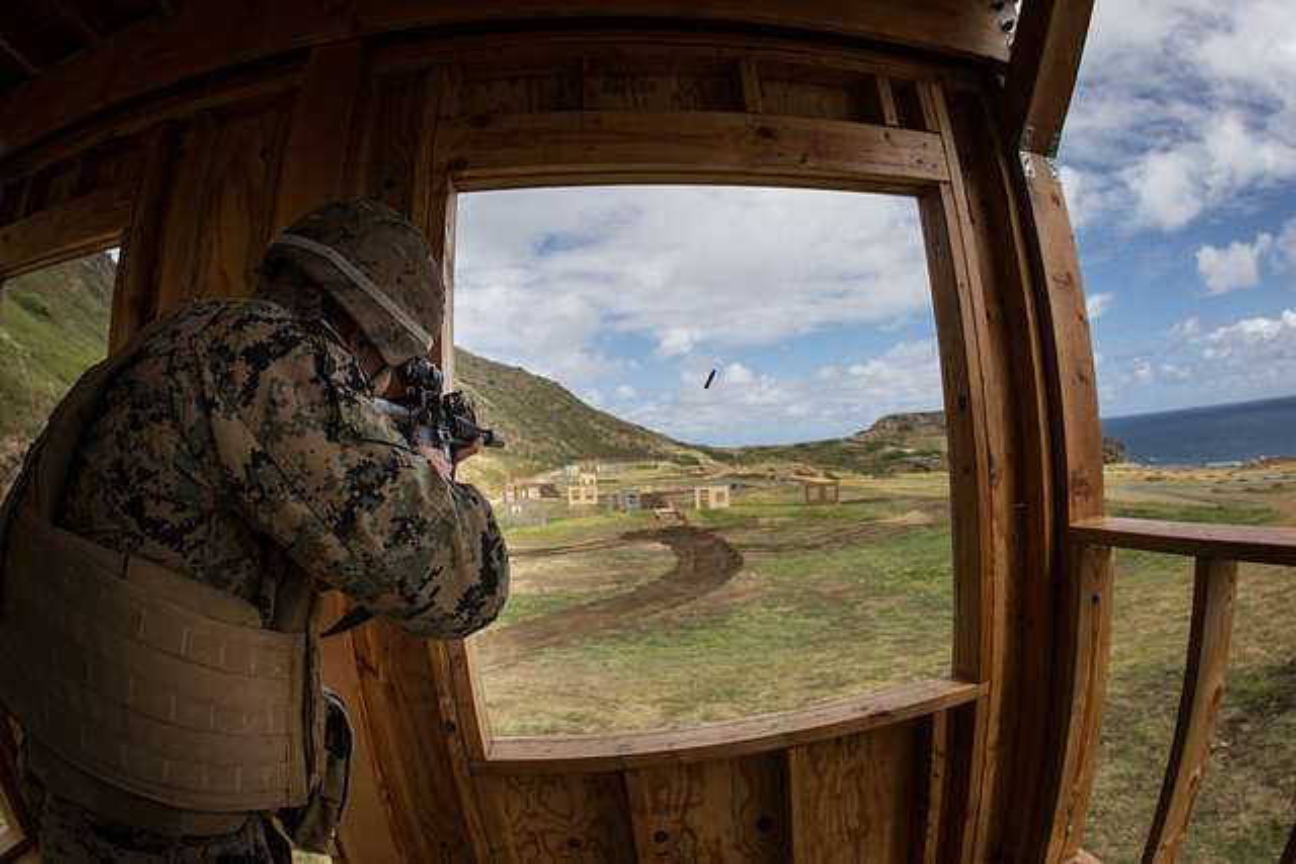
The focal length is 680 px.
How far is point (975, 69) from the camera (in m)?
1.439
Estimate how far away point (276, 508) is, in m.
0.648
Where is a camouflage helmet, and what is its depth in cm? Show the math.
Location: (371, 272)
Edge pixels: (306, 215), (438, 332)
Size in the image = √((438 - 306)² + (332 - 215)²) = 176 px
Actual size ≈ 20.6 cm
Depth = focal length × actual size / size in the image = 680 × 20.6 / 176 = 79.6 cm
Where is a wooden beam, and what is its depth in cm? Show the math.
Location: (681, 148)
Edge pixels: (438, 144), (940, 152)
Size in the image = √((940 - 438)² + (152 - 144)²) = 502 px
Actual size ≈ 94.2 cm
Depth = focal length × actual size / size in the image = 680 × 94.2 / 502 = 127.6 cm
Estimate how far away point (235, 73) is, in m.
1.354
